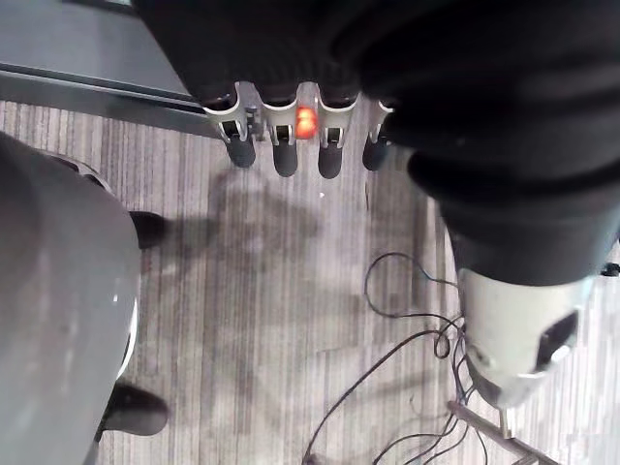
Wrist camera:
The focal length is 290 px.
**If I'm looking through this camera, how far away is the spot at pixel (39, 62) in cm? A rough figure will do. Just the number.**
37

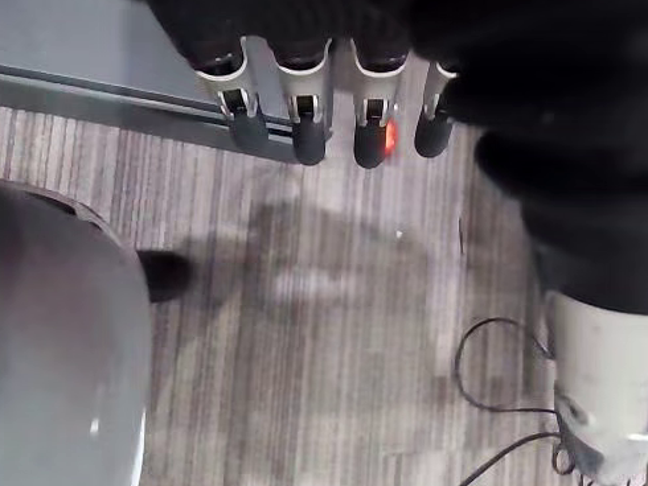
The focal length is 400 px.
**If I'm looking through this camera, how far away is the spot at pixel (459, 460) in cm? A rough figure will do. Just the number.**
64

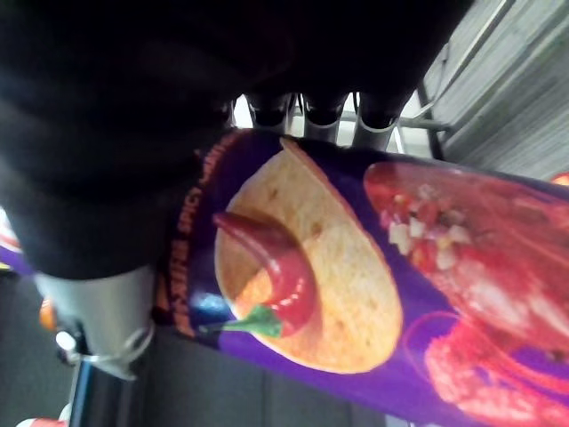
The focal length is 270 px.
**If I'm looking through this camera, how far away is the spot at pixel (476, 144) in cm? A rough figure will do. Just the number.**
81

